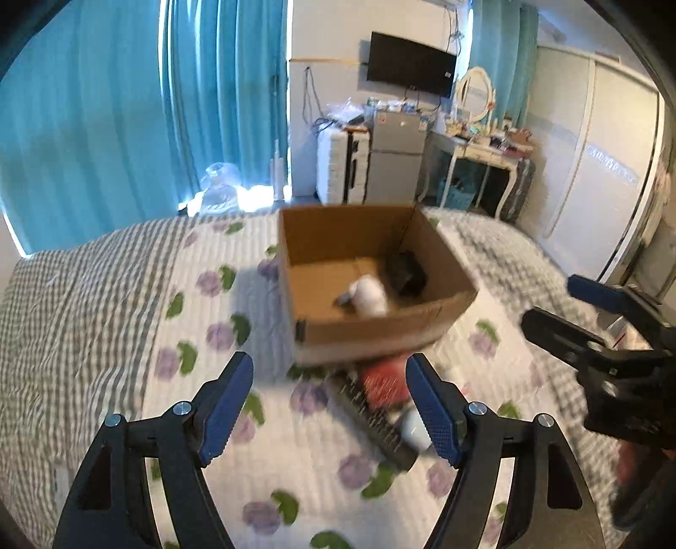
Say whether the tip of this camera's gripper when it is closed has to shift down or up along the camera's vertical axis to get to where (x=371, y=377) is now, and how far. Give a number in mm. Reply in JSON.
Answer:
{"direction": "down", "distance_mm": 73}

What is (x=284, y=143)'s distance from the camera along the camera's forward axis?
181.5 cm

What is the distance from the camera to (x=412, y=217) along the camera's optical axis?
39.6 cm

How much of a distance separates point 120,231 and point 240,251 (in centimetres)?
33.3

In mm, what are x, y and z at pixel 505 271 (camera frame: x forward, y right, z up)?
(456, 373, 37)

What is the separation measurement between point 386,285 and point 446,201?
182.2cm

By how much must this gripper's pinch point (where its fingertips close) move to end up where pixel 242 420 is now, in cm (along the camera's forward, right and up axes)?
(11.6, -9.3, -10.8)

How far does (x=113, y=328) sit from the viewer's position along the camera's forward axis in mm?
282

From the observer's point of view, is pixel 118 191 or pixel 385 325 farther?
pixel 118 191

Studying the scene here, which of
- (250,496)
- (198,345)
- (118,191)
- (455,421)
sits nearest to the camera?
(455,421)

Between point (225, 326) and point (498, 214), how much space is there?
2481 mm

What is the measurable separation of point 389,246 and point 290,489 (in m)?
0.392

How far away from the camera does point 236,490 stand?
201 mm

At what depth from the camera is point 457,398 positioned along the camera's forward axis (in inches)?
3.02

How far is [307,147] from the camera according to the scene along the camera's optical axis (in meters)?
1.826

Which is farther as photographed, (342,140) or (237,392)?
(342,140)

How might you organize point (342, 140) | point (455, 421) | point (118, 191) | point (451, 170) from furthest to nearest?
point (451, 170) → point (342, 140) → point (118, 191) → point (455, 421)

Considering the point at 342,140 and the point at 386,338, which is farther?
the point at 342,140

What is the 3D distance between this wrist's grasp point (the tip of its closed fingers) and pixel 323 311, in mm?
233

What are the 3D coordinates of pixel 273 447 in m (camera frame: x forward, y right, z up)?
(0.243, -0.060, -0.172)

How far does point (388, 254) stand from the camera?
449 mm

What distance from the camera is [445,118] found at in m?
1.537

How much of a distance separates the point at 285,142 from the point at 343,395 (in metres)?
2.026

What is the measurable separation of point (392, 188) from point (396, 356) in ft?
5.625

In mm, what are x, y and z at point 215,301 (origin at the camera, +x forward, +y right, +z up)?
(353, -163, -18)

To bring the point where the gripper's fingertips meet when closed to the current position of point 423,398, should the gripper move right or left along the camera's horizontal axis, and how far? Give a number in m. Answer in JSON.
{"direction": "right", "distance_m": 0.037}

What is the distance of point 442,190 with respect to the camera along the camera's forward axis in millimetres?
1820
